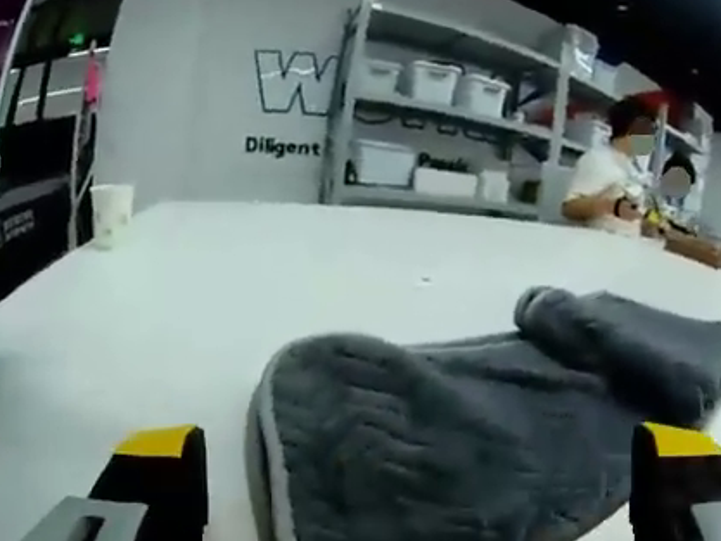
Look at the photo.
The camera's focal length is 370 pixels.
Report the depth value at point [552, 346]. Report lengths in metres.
0.24 m
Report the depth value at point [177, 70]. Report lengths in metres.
1.94 m
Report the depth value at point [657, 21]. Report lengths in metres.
1.88 m
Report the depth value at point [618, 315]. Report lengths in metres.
0.22 m
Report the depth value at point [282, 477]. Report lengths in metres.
0.13 m
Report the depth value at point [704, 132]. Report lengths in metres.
3.00 m
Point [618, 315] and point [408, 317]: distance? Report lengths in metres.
0.18 m
